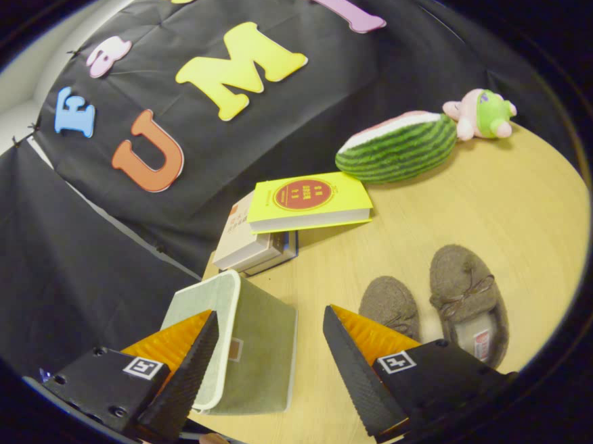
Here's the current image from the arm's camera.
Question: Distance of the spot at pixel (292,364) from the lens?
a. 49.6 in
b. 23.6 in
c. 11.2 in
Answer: c.

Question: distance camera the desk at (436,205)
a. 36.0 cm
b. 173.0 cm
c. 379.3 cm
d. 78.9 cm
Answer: a.

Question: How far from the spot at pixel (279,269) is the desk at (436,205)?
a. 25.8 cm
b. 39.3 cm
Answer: b.

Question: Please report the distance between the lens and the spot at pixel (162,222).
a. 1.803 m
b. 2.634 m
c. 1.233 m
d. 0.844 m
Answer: d.

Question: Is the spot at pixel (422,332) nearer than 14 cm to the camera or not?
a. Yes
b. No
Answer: b.

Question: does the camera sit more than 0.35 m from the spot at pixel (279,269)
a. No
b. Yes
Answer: b.

